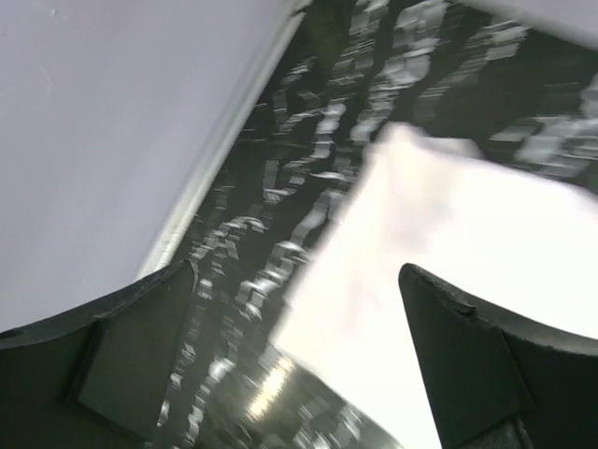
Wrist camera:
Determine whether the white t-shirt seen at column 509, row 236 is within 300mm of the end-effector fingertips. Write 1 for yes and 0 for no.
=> 1
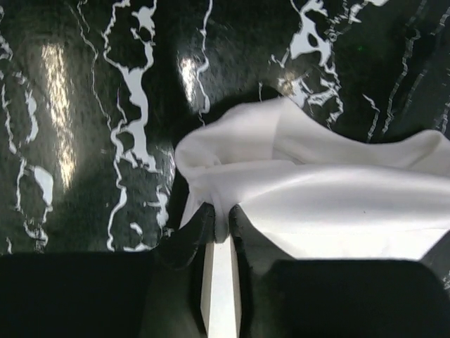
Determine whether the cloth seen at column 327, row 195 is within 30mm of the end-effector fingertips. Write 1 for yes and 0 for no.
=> 0
